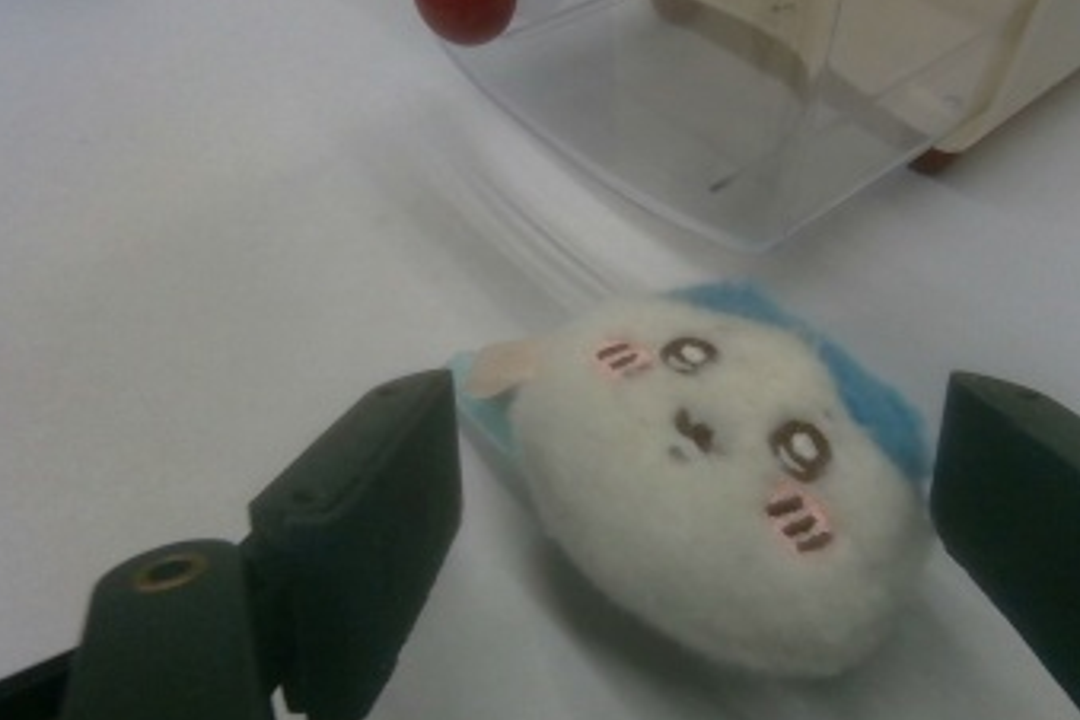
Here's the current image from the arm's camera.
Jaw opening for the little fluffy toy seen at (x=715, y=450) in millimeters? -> 63
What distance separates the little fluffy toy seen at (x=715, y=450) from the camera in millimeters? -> 93
